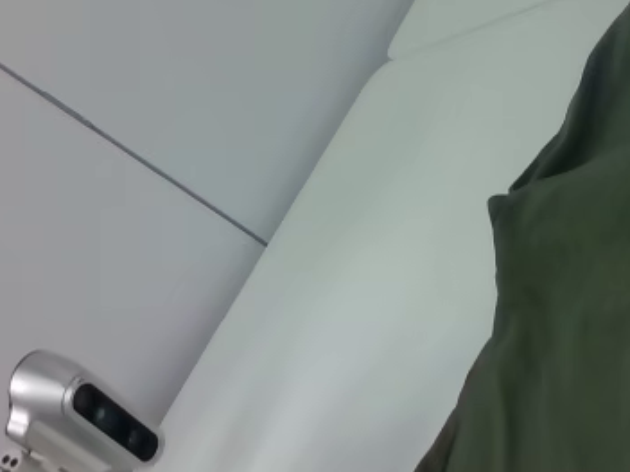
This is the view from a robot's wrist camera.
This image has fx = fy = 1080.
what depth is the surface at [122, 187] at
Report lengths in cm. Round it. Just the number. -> 95
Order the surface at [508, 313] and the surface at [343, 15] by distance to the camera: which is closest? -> surface at [508, 313]
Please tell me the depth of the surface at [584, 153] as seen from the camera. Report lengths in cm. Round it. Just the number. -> 57
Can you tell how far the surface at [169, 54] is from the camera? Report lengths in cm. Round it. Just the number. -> 97
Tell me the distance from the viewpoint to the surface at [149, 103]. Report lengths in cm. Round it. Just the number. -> 96
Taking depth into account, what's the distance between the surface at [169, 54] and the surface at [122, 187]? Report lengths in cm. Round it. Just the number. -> 12
